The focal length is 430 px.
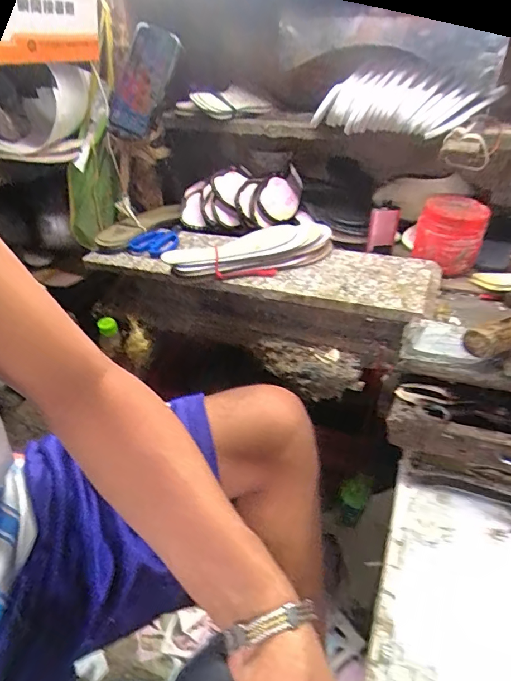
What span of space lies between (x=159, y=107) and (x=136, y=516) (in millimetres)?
655

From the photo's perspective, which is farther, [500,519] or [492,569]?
[500,519]

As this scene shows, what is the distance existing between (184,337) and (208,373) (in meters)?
0.08

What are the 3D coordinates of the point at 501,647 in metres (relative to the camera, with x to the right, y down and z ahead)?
(0.237, 0.296, 0.419)

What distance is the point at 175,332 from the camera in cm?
77.2

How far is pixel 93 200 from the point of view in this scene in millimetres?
861

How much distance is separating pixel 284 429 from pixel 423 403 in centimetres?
19.4

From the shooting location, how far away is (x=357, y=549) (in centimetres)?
88.1

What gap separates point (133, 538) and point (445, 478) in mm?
397

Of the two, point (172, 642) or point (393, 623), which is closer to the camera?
point (393, 623)

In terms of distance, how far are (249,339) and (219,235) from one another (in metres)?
0.23

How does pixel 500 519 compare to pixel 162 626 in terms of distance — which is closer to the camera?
pixel 500 519

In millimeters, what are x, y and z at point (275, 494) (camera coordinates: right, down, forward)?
(24, 184, 518)

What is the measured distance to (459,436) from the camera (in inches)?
20.97

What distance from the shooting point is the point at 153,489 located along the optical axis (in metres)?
0.33

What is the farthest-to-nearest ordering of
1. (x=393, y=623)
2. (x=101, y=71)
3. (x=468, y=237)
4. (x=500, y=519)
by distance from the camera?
1. (x=101, y=71)
2. (x=468, y=237)
3. (x=500, y=519)
4. (x=393, y=623)

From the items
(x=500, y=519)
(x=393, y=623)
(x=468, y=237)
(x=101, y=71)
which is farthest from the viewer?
(x=101, y=71)

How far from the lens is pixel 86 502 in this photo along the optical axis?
450 mm

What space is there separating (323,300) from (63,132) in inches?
22.94

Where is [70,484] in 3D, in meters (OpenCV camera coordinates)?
(-0.195, 0.152, 0.457)

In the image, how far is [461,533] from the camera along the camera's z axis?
50.9cm

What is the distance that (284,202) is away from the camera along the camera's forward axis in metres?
0.82

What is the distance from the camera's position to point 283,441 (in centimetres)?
51.3
